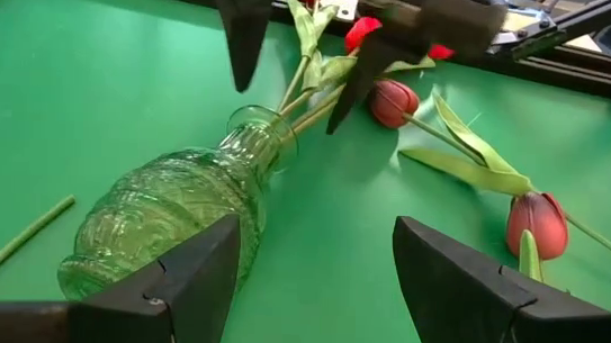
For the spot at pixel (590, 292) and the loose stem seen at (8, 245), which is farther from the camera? the spot at pixel (590, 292)
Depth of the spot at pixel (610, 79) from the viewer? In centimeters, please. 42.9 centimeters
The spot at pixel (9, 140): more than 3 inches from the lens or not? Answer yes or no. yes
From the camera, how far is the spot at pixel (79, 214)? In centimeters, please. 19.7 centimeters
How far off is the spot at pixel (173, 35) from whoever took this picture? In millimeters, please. 316 millimeters
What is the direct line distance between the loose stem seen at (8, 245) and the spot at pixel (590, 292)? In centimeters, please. 34.8 centimeters
